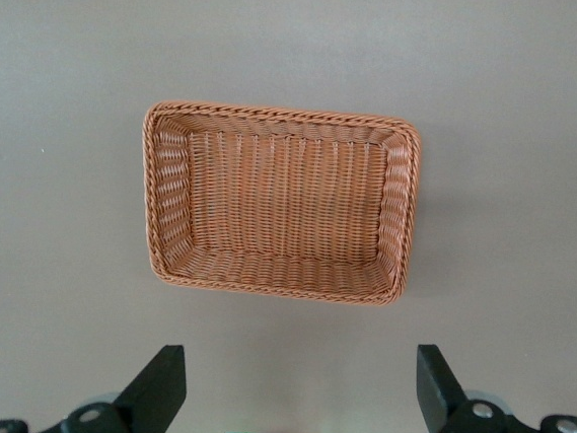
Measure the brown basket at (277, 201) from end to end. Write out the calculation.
Actual span ≈ 32.9 cm
Edge pixels: (146, 192), (413, 213)
Span in pixels = √((413 − 146)² + (213 − 192)²) = 268 px
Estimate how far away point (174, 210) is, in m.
0.527
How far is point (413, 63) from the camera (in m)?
0.500
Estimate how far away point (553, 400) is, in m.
0.610
